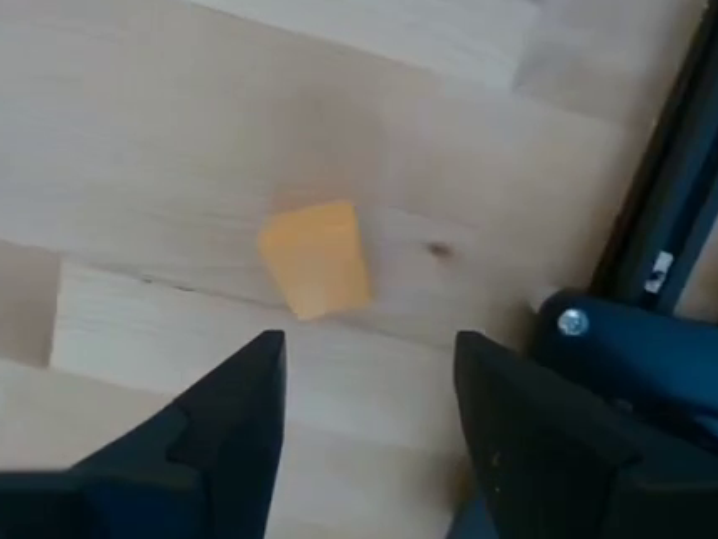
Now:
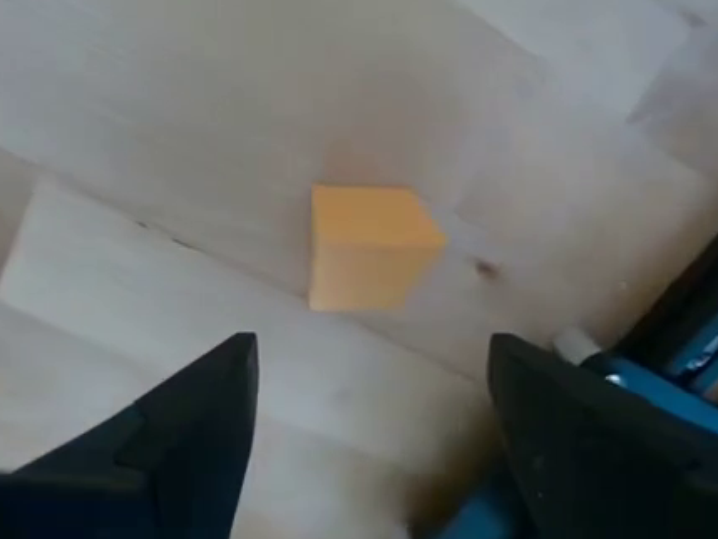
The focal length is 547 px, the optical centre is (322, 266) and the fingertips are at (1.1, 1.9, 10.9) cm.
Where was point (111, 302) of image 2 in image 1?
[138, 350]
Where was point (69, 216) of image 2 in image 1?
[90, 288]
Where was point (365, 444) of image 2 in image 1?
[382, 434]
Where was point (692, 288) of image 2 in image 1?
[631, 218]
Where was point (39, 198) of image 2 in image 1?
[65, 280]
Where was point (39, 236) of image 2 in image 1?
[74, 310]
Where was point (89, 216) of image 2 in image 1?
[105, 284]
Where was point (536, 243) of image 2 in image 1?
[477, 217]
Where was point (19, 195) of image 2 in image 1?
[48, 280]
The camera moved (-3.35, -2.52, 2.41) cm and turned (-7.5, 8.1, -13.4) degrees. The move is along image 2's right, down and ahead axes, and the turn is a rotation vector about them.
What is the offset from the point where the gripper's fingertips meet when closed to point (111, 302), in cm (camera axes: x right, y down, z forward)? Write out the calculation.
In image 1: (138, 350)
Lens distortion: small
Corrected for the turn = (138, 350) rotated by (7.5, -8.1, 13.4) degrees = (42, 225)
Shift in y = 225 - 302 = -77 px
Pixels from centre = 225 - 266 = -41 px
Depth = (focal length × move down - pixels from centre × move ahead) / shift = (547 × (-2.52) - (-41) × 2.41) / (-77) = (-1378.44 - (-98.81)) / (-77) = -1279.63 / (-77) = 16.6 cm
Right of the camera = (x - centre x) × depth / focal length = (111 - 322) × 16.6 / 547 = -6.4 cm
Down from the camera = (y - centre y) × depth / focal length = (302 - 266) × 16.6 / 547 = 1.1 cm
From the fingertips = (right, down, depth) - fingertips = (-6.4, 1.1, 16.6) - (1.1, 1.9, 10.9) = (-7.5, -0.8, 5.7) cm
Is that point where the fingertips would close? no
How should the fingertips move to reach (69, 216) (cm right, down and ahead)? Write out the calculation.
In image 1: (90, 288)
Lens distortion: small
Corrected for the turn = (90, 288) rotated by (7.5, -8.1, 13.4) degrees = (0, 147)
Shift in x = 0 - 69 = -69 px
Pixels from centre = 0 - 322 = -322 px
Depth = (focal length × move right - pixels from centre × move ahead) / shift = (547 × (-3.35) - (-322) × 2.41) / (-69) = (-1832.45 - (-776.02)) / (-69) = -1056.43 / (-69) = 15.3 cm
Right of the camera = (x - centre x) × depth / focal length = (69 - 322) × 15.3 / 547 = -7.1 cm
Down from the camera = (y - centre y) × depth / focal length = (216 - 266) × 15.3 / 547 = -1.4 cm
From the fingertips = (right, down, depth) - fingertips = (-7.1, -1.4, 15.3) - (1.1, 1.9, 10.9) = (-8.2, -3.3, 4.4) cm
Is that point where the fingertips would close? no
